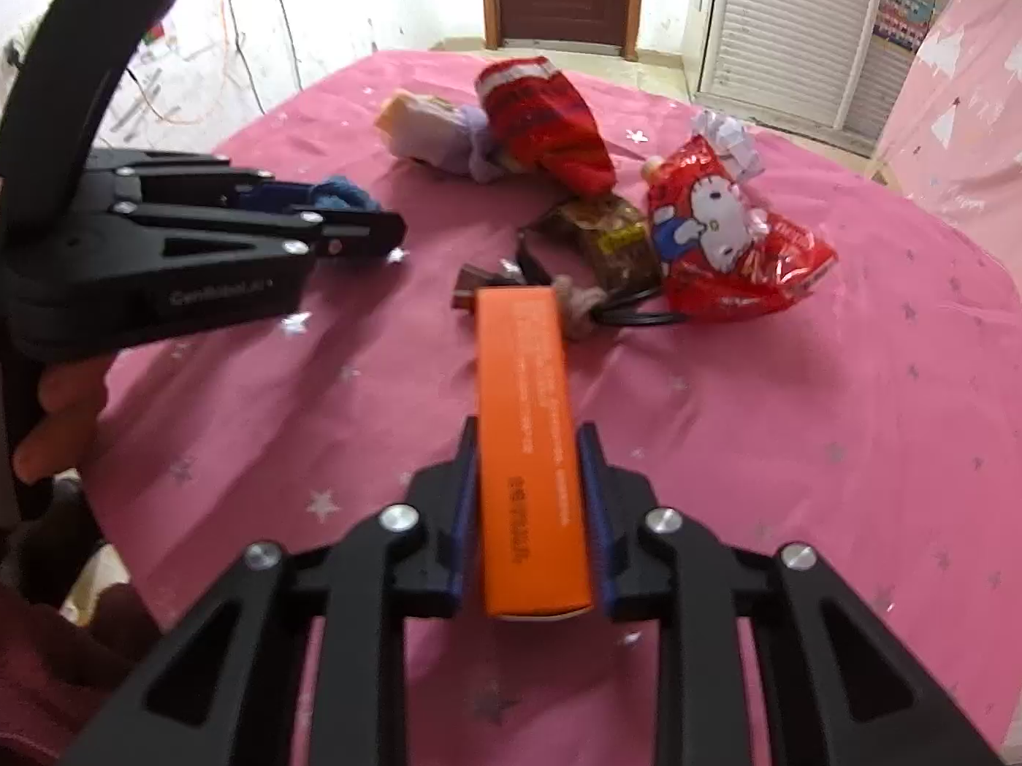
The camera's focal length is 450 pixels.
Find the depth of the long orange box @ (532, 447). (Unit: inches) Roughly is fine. roughly 4in
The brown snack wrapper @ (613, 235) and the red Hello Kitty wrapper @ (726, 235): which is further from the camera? the brown snack wrapper
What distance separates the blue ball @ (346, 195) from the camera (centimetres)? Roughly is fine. roughly 17cm
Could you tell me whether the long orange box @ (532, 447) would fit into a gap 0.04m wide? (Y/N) Y
